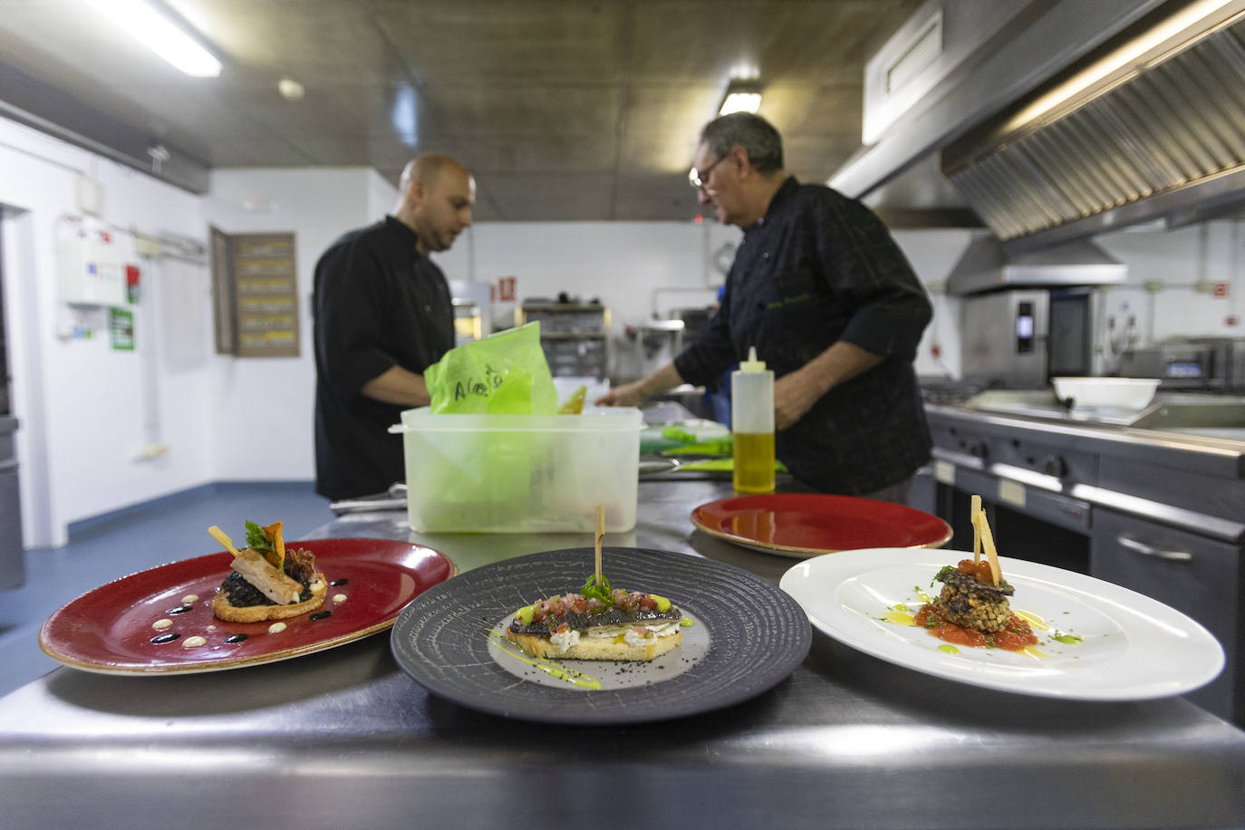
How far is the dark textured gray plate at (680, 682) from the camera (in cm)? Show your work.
Edge pixels: (391, 635), (811, 635)
True span ≈ 33.7 cm
Span in the image = 811 - 391 = 420 px
Focal length ≈ 650 px
Distance = focal length × true span / span in the image = 650 × 33.7 / 420 = 52.2 cm
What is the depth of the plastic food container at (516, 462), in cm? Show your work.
Edge pixels: (405, 470), (638, 470)
True span ≈ 34.4 cm
Span in the image = 638 - 405 = 233 px
Distance = focal length × true span / span in the image = 650 × 34.4 / 233 = 96.0 cm
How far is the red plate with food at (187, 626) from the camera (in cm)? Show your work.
Edge pixels: (39, 634), (453, 576)
True span ≈ 39.1 cm
Span in the image = √((453 - 39)² + (634 - 576)²) = 418 px
Distance = focal length × true span / span in the image = 650 × 39.1 / 418 = 60.8 cm
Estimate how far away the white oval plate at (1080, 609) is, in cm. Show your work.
Edge pixels: (781, 581), (1223, 667)
True span ≈ 37.0 cm
Span in the image = √((1223 - 781)² + (667 - 581)²) = 450 px
Distance = focal length × true span / span in the image = 650 × 37.0 / 450 = 53.4 cm
